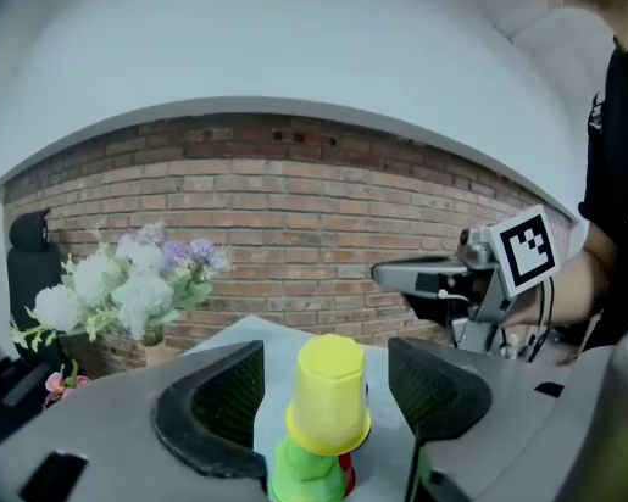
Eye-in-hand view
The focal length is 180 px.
Question: Which is further off, the point at x=443, y=177 or the point at x=200, y=201?
1. the point at x=200, y=201 2. the point at x=443, y=177
Answer: 2. the point at x=443, y=177

Question: distance from camera to the point at x=214, y=218?
1. 13 inches 2. 23 inches
Answer: 2. 23 inches

Question: Answer this for the image: the point at x=405, y=402 closer to the camera than the point at x=278, y=375?
1. No 2. Yes
Answer: 2. Yes

